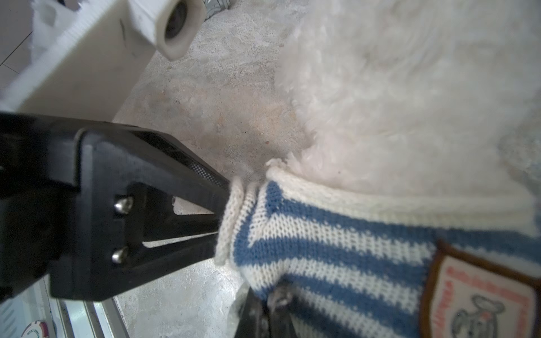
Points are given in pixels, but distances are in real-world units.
The straight-line distance between pixel x=196, y=129 and pixel x=198, y=16 is 13.8 centimetres.
The straight-line distance between pixel x=134, y=166 and pixel x=172, y=251 is 4.1 centimetres.
The straight-line distance between pixel x=271, y=134 and pixel x=69, y=249 is 16.2 centimetres.
Of pixel x=276, y=108 and pixel x=198, y=16, the one nearer the lens is pixel x=198, y=16.
Of pixel x=196, y=129 and pixel x=271, y=134, the one with the larger depth is pixel x=196, y=129.
From the lens, pixel x=172, y=251 is about 9.0 centimetres away.
Measured from the camera, pixel x=69, y=249 is 7.3 centimetres away.
Relative to the camera, pixel x=134, y=166 sits at a depth of 7.4 centimetres.
